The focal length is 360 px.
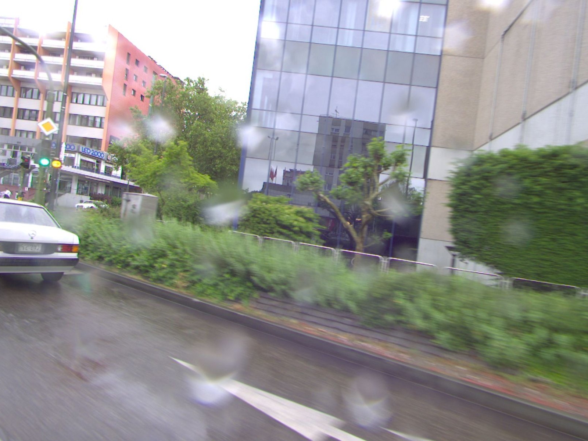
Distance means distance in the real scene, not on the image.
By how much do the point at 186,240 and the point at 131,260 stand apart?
3.73ft

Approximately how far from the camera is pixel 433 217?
60.9 feet

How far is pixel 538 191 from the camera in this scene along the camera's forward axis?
7.72m

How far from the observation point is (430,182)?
18.6 meters

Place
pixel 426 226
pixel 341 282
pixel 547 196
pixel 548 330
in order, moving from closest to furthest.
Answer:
pixel 548 330, pixel 341 282, pixel 547 196, pixel 426 226

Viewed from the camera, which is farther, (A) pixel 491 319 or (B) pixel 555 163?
(B) pixel 555 163

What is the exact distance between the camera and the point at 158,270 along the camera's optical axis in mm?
7365

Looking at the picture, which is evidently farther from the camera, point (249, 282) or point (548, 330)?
point (249, 282)

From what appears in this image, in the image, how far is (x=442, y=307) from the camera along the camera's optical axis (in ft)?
16.4

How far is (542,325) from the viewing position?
13.9ft

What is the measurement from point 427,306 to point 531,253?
179 inches

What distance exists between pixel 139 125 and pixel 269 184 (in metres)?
26.2

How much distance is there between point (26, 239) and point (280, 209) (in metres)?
7.63

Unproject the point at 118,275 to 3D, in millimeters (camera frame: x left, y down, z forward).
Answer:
(3628, 1095, 7734)

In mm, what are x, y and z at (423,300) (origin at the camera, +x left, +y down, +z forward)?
(-1881, 1117, 5144)

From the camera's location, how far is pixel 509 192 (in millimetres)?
8096

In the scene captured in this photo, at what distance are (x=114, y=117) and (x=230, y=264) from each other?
70.7 m

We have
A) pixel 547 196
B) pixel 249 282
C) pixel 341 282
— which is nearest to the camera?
pixel 341 282

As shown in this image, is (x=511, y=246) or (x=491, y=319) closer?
(x=491, y=319)

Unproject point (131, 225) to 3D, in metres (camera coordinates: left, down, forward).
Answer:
(4.00, 0.13, 9.22)

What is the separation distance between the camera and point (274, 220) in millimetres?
12385

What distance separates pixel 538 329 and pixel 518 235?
4387 mm

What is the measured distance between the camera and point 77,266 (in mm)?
6162
